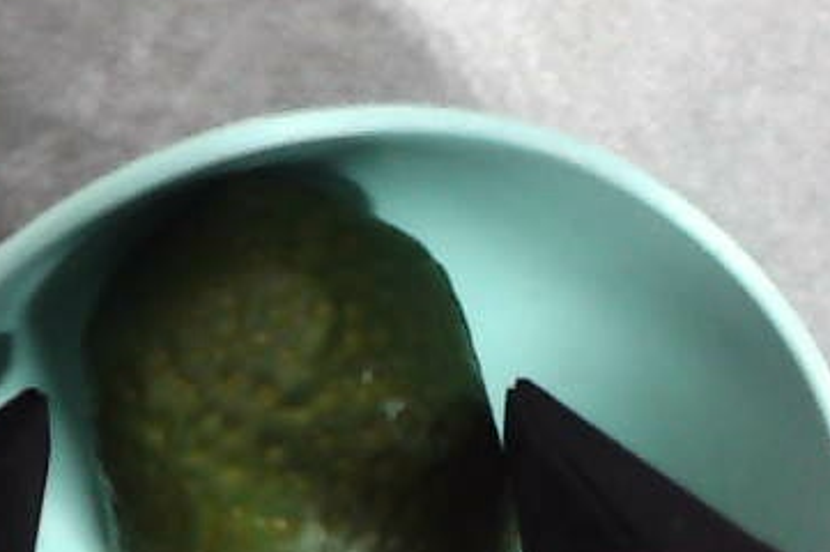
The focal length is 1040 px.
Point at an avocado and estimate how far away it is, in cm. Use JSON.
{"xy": [300, 461], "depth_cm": 10.2}
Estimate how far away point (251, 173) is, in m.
0.126
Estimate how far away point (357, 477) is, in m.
0.103
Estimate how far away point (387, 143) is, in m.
0.134
